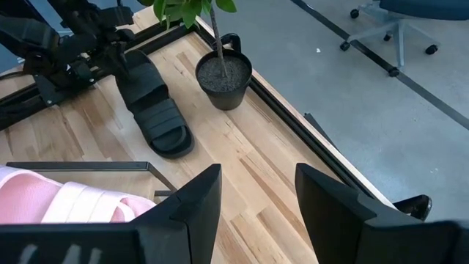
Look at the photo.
Query: If a text caption were centered exactly between the black slide at (158, 117) and the pink slide at (39, 201), on which side of the caption would the pink slide at (39, 201) be: right or left?
Result: Left.
Query: Shove the pink slide at (39, 201) away from the black slide at (158, 117): does it go left or right in this picture?
Result: Left.
